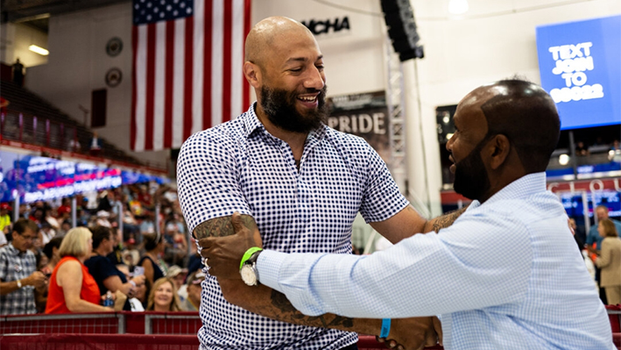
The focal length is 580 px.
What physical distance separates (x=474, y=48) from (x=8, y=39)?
17.5 metres

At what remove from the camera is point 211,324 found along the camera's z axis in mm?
1624

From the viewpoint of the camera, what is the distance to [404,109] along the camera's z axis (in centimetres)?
1354

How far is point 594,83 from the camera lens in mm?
11078

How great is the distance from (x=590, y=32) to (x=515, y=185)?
11.6 meters

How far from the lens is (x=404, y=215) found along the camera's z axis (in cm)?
195

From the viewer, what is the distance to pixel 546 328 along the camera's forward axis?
116 centimetres

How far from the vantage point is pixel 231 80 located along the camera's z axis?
9.66 m

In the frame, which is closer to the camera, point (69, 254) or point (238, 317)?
point (238, 317)

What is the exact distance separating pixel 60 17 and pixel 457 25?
50.0 feet

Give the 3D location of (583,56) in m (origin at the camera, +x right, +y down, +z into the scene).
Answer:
(5.29, -2.29, 11.25)

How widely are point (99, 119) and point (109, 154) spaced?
1764mm

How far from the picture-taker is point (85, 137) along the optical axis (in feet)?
68.3

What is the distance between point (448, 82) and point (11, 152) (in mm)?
10682

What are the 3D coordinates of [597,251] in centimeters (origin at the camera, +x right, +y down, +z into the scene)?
(390, 104, 789)

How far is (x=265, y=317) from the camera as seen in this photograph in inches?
61.0

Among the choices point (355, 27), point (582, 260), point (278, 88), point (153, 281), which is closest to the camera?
point (582, 260)

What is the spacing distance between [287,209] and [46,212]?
12490 mm

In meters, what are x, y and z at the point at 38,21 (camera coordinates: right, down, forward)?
(-10.58, -5.97, 22.64)

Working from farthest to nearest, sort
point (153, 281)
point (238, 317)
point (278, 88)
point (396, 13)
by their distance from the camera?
point (396, 13)
point (153, 281)
point (278, 88)
point (238, 317)

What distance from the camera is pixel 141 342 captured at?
278 cm

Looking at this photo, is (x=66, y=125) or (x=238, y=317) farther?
(x=66, y=125)
